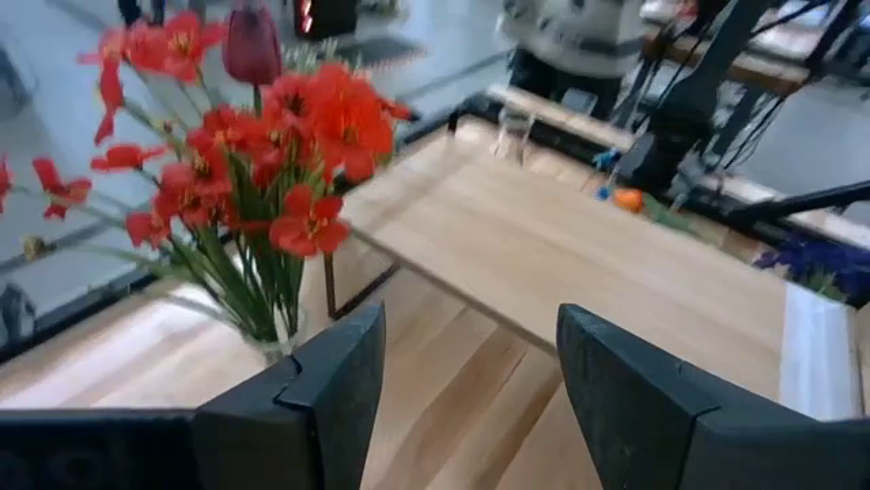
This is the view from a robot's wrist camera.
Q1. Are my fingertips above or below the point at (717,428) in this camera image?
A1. above

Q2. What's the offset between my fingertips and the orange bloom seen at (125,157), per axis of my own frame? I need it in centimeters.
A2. left by 18.3 / up by 2.1 / forward by 14.6

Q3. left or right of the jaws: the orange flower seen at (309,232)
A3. left

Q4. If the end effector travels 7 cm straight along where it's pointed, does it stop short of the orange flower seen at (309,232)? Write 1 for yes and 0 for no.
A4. 1

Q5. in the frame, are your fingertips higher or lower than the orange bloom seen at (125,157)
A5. lower

